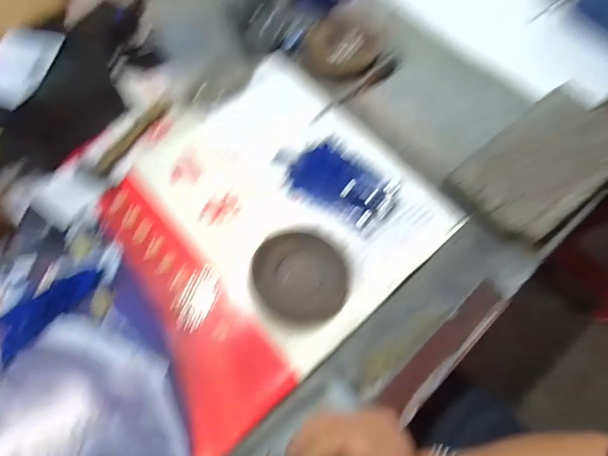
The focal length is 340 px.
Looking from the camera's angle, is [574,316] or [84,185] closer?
[84,185]

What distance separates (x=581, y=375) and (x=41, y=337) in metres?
1.343

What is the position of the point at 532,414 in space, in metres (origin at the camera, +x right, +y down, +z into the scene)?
(0.747, 0.611, 1.109)

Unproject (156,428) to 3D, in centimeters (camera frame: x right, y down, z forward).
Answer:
(-15.2, 20.7, 34.9)

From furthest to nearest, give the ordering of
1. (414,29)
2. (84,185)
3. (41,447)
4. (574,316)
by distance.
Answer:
(574,316), (414,29), (84,185), (41,447)

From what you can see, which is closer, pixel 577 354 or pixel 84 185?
pixel 84 185

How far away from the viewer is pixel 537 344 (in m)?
1.091

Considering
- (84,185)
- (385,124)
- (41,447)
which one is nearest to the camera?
(41,447)

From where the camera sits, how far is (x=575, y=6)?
59.3cm

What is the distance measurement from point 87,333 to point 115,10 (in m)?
0.487

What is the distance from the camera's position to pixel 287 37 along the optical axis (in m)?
0.548

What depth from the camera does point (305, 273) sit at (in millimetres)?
414

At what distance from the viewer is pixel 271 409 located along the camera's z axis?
35.1 centimetres

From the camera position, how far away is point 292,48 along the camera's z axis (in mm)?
544

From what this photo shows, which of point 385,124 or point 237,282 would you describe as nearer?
point 237,282

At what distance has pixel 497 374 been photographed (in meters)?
1.151

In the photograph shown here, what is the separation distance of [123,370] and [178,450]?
104 mm

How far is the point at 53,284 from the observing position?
16.10 inches

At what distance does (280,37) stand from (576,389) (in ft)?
4.189

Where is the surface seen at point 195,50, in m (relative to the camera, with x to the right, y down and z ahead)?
(-0.148, -0.242, 0.474)

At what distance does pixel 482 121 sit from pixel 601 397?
1.022 meters

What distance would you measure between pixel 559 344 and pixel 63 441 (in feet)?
4.138

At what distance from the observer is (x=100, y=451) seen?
13.46 inches
